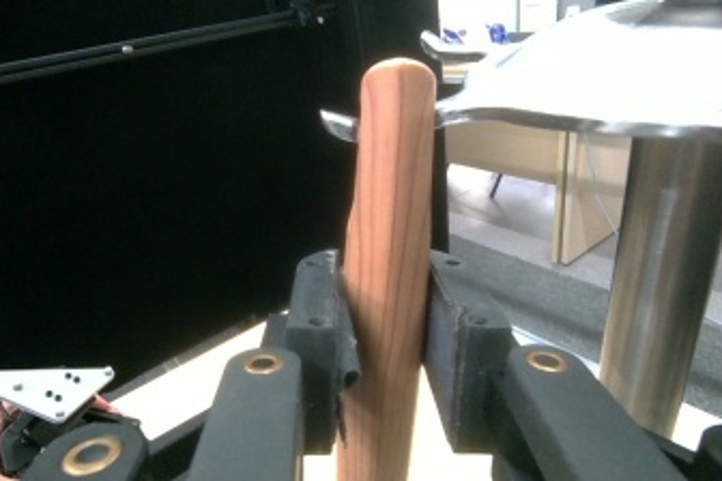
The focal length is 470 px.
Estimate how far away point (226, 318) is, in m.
1.525
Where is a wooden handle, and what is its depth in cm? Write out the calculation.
Location: (390, 228)
Edges: (346, 285), (426, 290)
Apparent size = √((426 − 346)² + (290 − 285)²) = 80 px
Real size ≈ 1.5 cm
Depth = focal length × real size / apparent size = 470 × 1.5 / 80 = 8.8 cm
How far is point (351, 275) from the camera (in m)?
0.091
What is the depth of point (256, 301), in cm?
157.5
